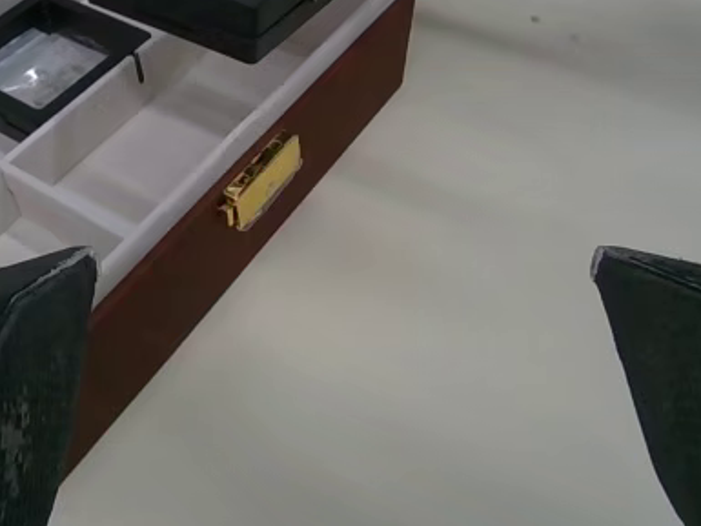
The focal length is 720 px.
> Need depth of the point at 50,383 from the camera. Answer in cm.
8.0 cm
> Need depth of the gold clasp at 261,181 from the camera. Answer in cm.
22.3 cm
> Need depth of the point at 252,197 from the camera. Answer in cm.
22.2 cm
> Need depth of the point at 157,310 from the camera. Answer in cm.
21.1 cm
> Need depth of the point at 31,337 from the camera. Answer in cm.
7.4 cm
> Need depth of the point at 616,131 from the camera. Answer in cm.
30.4 cm
